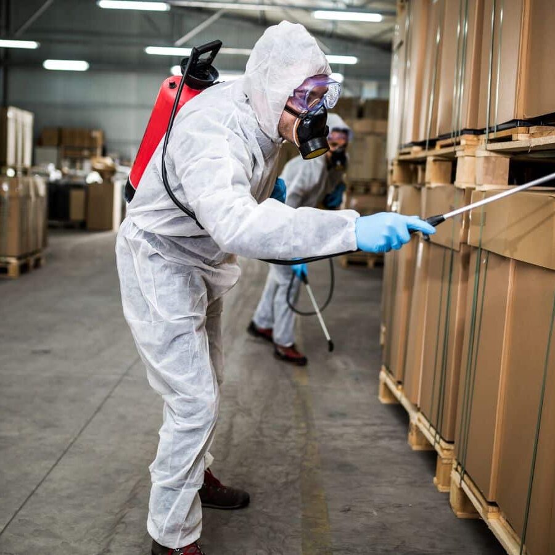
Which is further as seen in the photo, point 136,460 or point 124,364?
point 124,364

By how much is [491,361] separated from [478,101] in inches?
45.1

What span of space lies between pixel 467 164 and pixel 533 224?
2.43 ft

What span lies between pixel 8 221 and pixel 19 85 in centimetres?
1450

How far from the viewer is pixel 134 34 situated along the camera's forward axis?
19.9m

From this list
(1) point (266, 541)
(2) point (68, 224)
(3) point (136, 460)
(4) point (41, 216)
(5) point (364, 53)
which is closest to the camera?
(1) point (266, 541)

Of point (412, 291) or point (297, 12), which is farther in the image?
point (297, 12)

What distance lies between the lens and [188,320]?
2.36 meters

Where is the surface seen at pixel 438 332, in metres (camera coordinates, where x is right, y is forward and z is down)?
(0.77, 3.19, 0.26)

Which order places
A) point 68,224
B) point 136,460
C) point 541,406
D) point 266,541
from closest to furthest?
1. point 541,406
2. point 266,541
3. point 136,460
4. point 68,224

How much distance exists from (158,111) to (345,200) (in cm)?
893

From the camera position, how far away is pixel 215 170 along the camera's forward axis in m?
1.97

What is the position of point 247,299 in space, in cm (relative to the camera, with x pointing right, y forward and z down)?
(-35, 773, 25)

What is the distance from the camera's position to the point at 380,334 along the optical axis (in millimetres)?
6309

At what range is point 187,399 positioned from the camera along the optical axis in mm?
2334

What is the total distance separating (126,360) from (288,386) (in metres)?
1.32

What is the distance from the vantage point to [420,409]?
3.51 m

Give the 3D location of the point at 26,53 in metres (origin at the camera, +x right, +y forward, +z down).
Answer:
(-7.74, 20.52, -6.90)

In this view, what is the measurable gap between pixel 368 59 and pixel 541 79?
19347 millimetres

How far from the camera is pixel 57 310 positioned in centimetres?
677

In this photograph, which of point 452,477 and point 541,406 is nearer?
point 541,406

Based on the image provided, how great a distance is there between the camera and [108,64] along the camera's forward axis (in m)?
20.6

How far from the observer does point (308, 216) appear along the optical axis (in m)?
1.96
